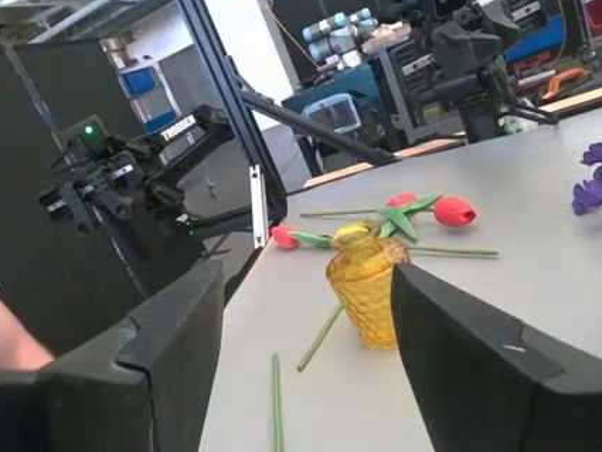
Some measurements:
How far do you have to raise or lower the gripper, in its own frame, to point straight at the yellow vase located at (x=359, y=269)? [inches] You'd move 5.0 inches down.
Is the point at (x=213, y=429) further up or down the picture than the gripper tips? In the picture, the point at (x=213, y=429) appears further down.
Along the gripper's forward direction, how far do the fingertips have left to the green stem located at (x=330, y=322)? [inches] 11.3 inches forward.
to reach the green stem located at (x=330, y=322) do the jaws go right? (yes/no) yes
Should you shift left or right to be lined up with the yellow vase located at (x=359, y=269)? Confirmed: right.
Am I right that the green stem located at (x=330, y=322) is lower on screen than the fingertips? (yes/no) Yes.
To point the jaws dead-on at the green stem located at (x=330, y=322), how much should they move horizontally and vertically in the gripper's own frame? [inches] It's 2.0 inches right and 8.6 inches down in the gripper's frame.
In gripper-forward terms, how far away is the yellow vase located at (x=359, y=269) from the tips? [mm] Still 232 millimeters.
